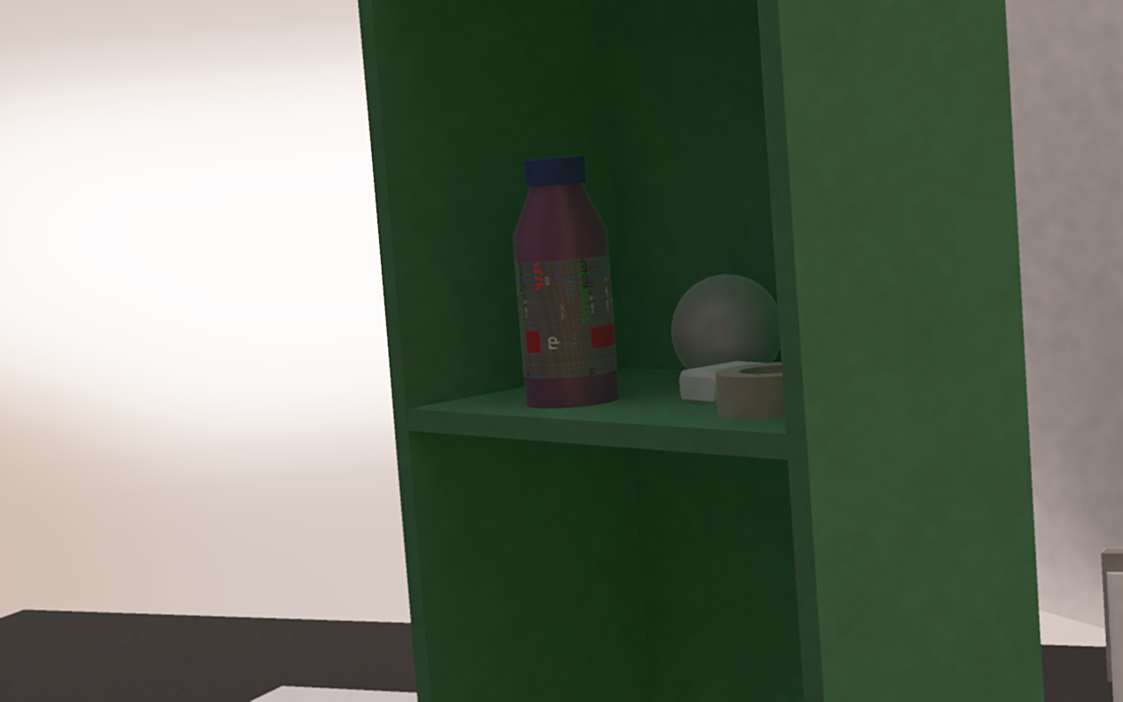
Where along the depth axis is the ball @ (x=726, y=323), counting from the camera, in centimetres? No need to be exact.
Around 109 cm.
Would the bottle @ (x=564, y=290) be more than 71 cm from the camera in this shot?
Yes.
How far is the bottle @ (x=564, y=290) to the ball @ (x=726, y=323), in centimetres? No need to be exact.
Around 8 cm.
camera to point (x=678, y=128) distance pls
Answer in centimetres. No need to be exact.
Around 118 cm.
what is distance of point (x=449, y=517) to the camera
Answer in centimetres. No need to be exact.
Around 115 cm.
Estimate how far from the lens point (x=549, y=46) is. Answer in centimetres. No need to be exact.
Around 119 cm.
